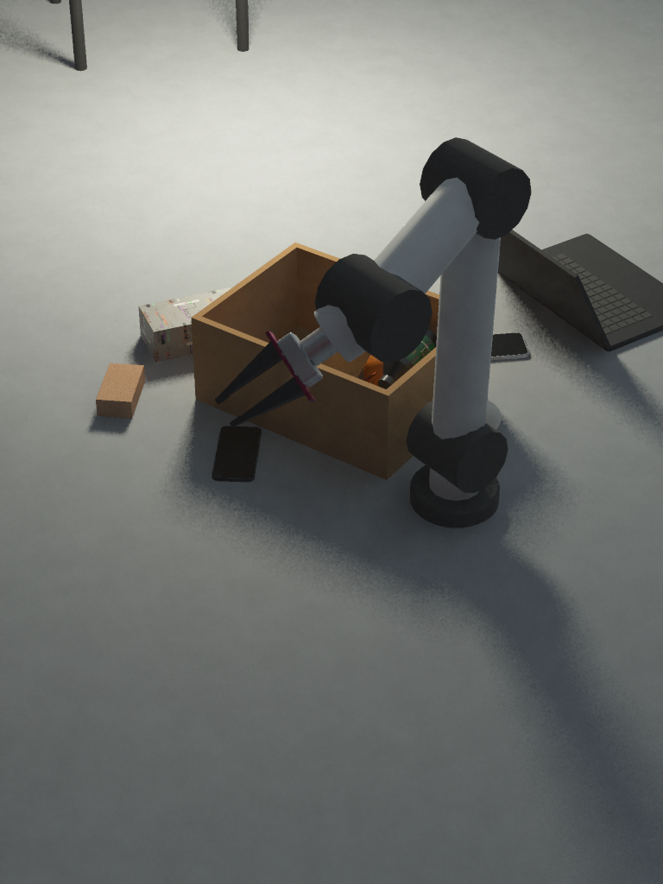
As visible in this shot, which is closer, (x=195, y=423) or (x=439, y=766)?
(x=439, y=766)

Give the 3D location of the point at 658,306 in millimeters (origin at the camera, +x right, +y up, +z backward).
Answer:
(606, 252, -3565)

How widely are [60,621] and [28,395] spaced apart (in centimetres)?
59.7

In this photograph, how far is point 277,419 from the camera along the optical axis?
3250 millimetres

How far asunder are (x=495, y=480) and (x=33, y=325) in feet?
3.150

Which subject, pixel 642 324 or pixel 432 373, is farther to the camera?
pixel 642 324

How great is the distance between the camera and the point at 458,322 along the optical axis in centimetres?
287.1

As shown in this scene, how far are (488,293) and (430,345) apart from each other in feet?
1.460

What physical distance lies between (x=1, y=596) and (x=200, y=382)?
0.581 m

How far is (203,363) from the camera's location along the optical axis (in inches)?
129.46

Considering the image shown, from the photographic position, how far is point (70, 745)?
8.805 feet

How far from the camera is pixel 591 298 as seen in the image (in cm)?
358.7

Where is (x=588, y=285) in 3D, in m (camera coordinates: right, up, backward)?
(0.484, 0.295, -3.621)

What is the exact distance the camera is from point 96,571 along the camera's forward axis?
298.1cm

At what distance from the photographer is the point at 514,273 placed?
3.597m

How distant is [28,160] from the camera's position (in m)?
4.043

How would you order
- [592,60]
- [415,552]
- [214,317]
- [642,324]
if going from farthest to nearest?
1. [592,60]
2. [642,324]
3. [214,317]
4. [415,552]
